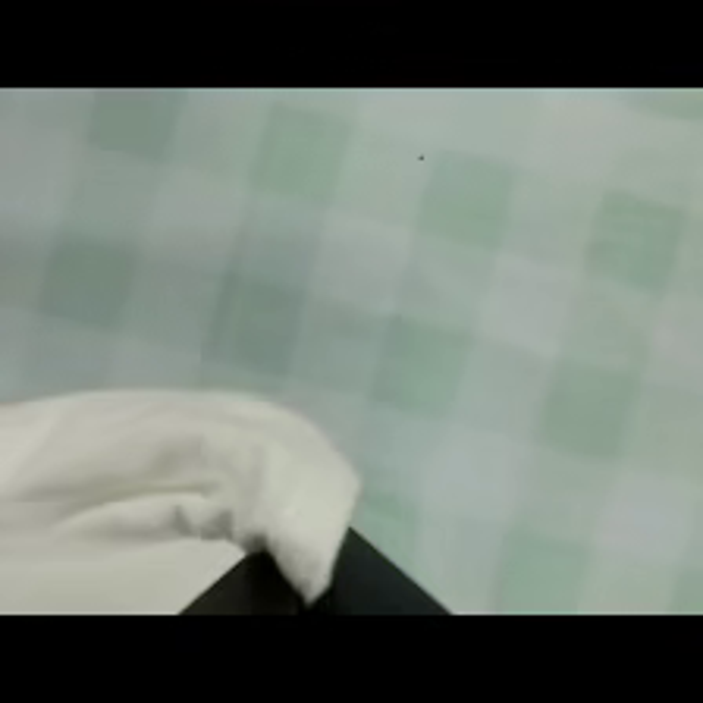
- How far off is the surface at <651, 205> from whoever took this picture?
[A] 56.4 cm [B] 32.2 cm
- B
- Can you tell how far the surface at <92, 142> is from the camera?
[A] 104.7 cm [B] 58.2 cm [C] 32.3 cm
- C
- Say the depth of the surface at <218, 164>.
[A] 16.7 cm [B] 32.4 cm
- B
- I need to know: is the surface at <513, 205> over 60 cm from the camera?
[A] Yes [B] No
- B
- depth of the surface at <698, 462>
[A] 20.2 cm [B] 12.6 cm [C] 32.3 cm [D] 51.7 cm
- C
